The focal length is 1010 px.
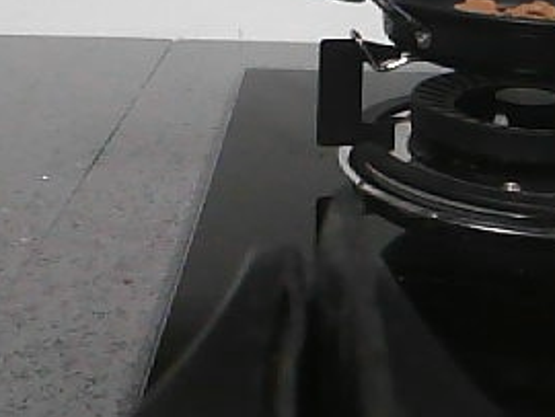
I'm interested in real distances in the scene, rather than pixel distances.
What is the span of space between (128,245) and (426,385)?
0.33 m

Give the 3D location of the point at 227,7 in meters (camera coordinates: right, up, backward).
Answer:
(-0.038, 0.148, -0.735)

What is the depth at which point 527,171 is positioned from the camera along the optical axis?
42.6cm

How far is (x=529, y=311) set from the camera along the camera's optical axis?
0.35m

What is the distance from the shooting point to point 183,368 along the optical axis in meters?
0.09

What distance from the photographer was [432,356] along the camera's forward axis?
96 mm

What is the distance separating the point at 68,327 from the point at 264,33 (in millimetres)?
431

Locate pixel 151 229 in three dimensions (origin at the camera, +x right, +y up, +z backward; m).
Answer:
(-0.053, -0.008, -0.427)

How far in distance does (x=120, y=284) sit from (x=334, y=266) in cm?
26.7

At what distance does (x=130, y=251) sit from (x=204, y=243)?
0.095 ft

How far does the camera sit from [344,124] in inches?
18.05

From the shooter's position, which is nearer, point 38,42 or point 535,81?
point 535,81

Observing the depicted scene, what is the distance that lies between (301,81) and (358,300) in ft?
1.74

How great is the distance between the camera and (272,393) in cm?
8.9

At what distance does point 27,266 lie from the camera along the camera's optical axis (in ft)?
1.29

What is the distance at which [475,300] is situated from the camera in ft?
1.19

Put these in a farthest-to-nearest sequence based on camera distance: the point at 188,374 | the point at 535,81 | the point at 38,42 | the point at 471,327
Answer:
the point at 38,42, the point at 535,81, the point at 471,327, the point at 188,374

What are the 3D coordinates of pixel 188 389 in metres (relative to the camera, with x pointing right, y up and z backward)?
(-0.008, -0.015, -0.089)

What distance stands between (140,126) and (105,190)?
0.311 feet

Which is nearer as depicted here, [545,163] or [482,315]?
[482,315]

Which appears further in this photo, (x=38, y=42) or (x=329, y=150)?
(x=38, y=42)

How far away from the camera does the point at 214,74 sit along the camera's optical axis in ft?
2.15

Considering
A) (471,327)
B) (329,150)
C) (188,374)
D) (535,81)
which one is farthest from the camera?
(329,150)
